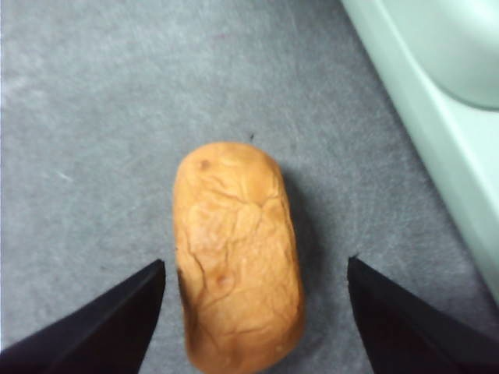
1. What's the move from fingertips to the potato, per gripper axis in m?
Go 0.007 meters to the left, 0.006 meters up and 0.001 meters back.
